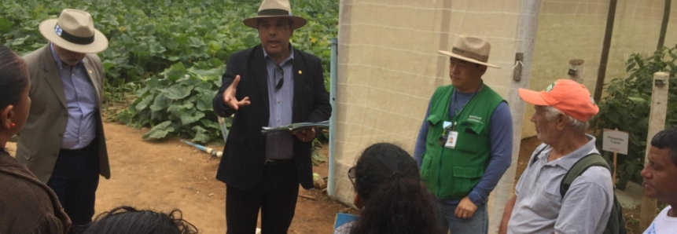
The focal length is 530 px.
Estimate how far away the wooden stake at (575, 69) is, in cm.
425.4
